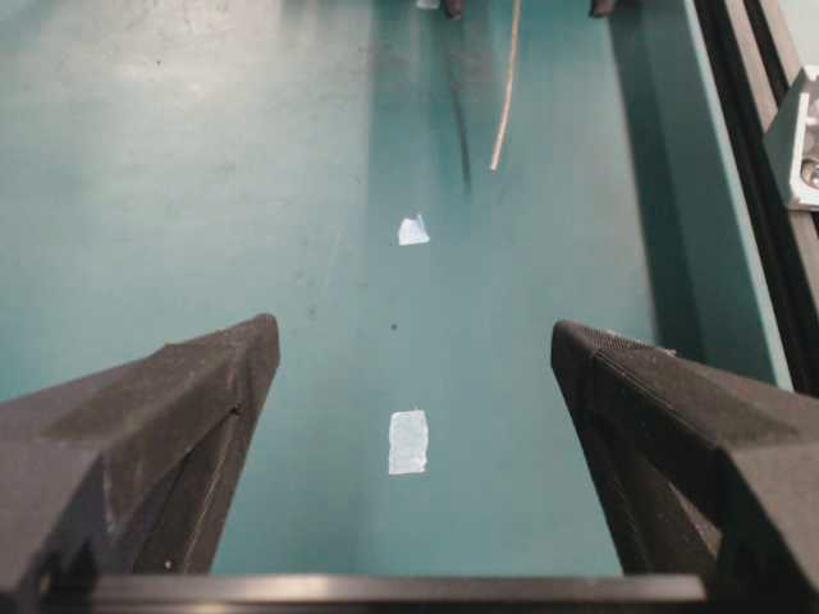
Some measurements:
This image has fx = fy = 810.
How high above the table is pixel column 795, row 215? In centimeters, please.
3.6
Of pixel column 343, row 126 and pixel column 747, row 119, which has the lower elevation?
pixel column 343, row 126
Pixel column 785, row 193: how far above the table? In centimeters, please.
3.8
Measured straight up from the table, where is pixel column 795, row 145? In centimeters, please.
4.8
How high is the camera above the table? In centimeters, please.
19.7
